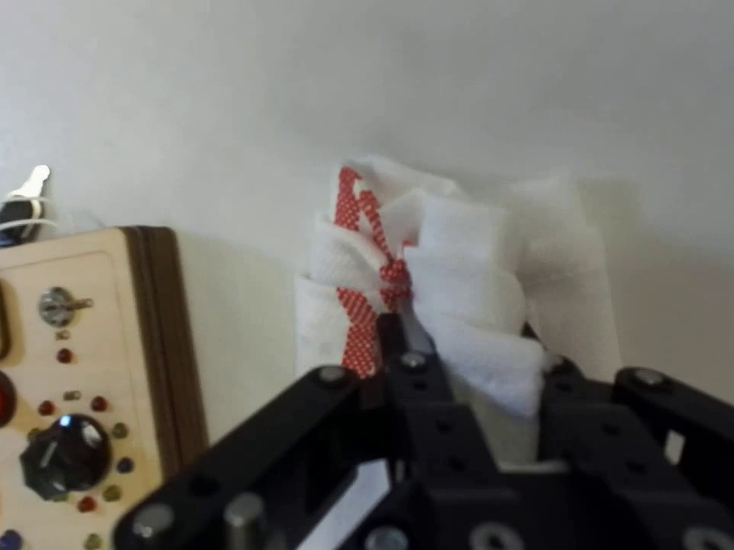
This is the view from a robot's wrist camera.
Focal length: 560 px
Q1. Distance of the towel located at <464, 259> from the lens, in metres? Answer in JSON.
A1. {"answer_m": 0.142}

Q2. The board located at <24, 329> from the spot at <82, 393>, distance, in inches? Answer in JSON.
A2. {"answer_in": 1.3}

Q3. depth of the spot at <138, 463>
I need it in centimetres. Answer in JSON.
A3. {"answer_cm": 19.0}

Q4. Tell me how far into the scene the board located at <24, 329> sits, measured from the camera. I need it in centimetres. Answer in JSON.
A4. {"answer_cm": 19.9}

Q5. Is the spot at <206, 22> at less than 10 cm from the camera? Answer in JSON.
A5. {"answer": false}

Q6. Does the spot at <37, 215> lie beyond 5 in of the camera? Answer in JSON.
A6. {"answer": true}

